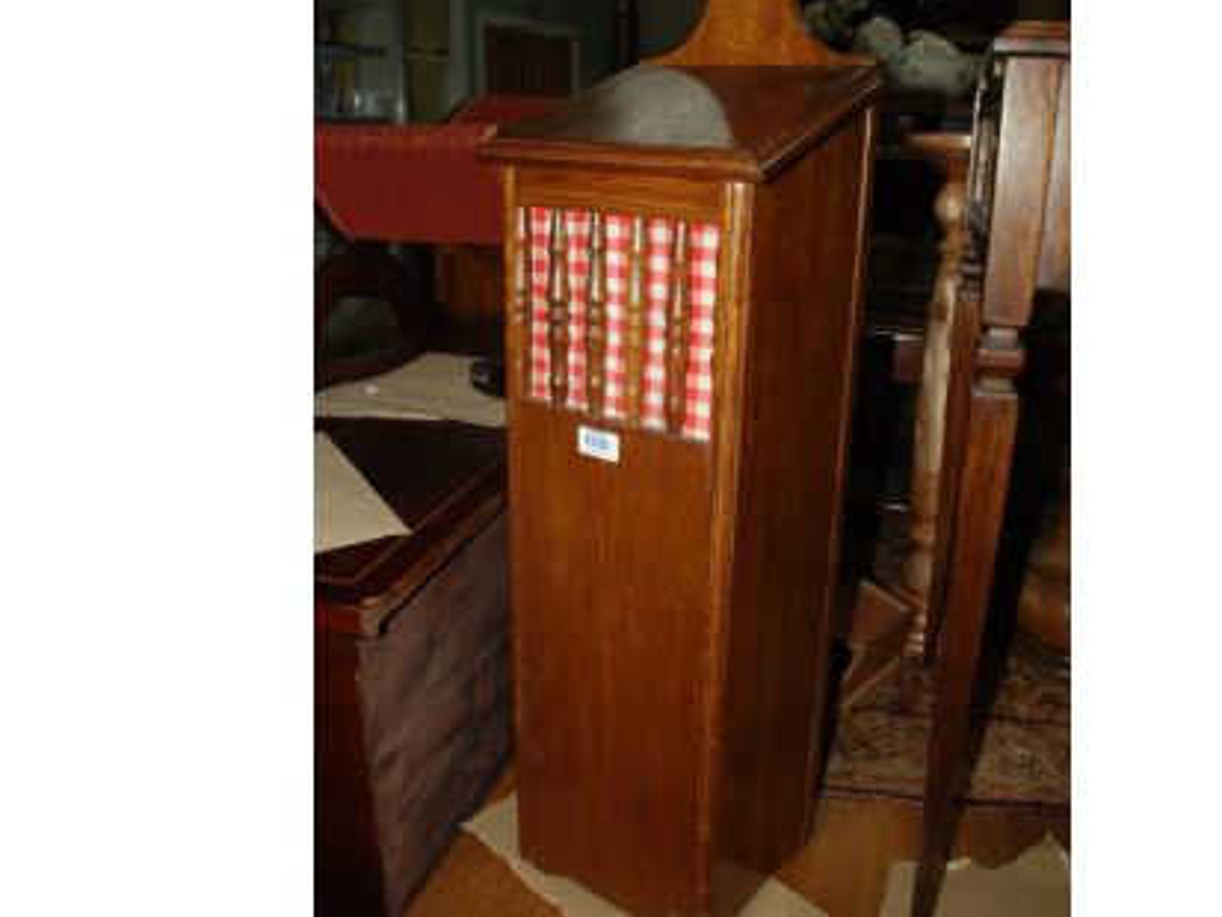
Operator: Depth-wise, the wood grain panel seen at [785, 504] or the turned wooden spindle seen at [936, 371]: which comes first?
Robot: the wood grain panel
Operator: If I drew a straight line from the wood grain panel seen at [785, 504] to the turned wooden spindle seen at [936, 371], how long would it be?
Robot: 22.8 inches
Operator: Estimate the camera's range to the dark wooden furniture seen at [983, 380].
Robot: 39.5 inches
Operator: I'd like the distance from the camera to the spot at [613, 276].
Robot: 39.2 inches
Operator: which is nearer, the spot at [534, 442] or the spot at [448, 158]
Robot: the spot at [534, 442]
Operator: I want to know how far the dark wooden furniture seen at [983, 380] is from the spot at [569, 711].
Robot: 18.4 inches
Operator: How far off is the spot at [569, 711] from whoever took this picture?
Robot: 44.4 inches
